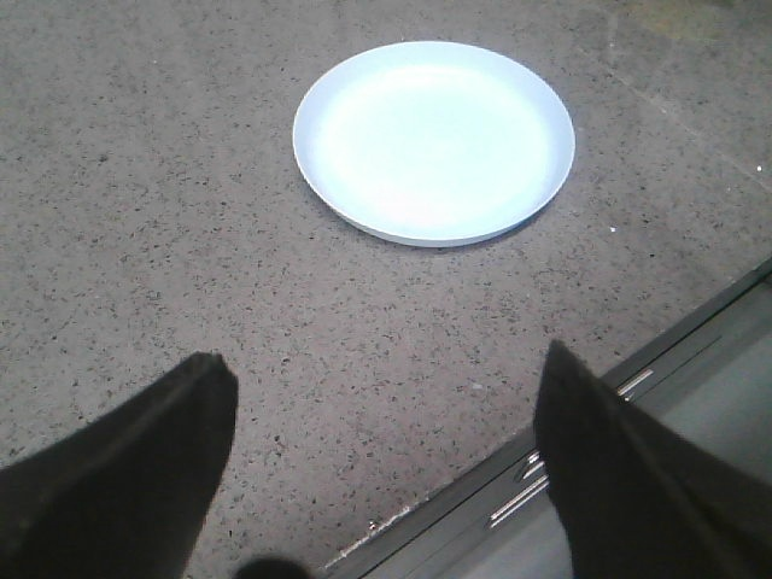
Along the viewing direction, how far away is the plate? Close to 402 mm.
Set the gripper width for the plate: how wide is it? Somewhere near 181 mm.
